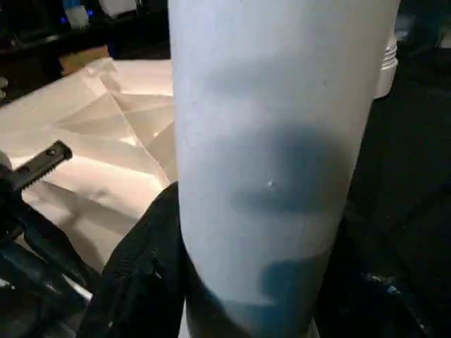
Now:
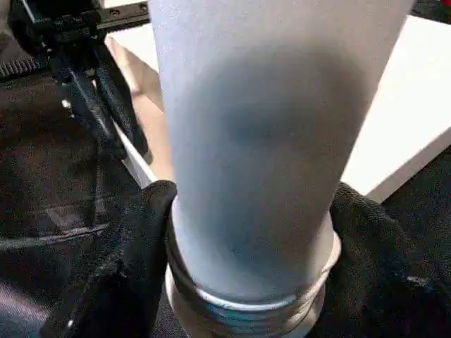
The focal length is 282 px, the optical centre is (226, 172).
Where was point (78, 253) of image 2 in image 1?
out of view
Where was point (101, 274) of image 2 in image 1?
on the gripper
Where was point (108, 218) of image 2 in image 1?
out of view
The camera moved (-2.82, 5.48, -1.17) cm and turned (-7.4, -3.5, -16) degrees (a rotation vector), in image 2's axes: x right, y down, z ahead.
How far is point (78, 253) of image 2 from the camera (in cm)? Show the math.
Match in image 1: out of view, so can't triangulate
Depth ≈ 17.7 cm
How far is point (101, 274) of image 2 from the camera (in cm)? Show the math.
Match in image 1: it moves with the camera, so can't triangulate
Depth ≈ 5.9 cm
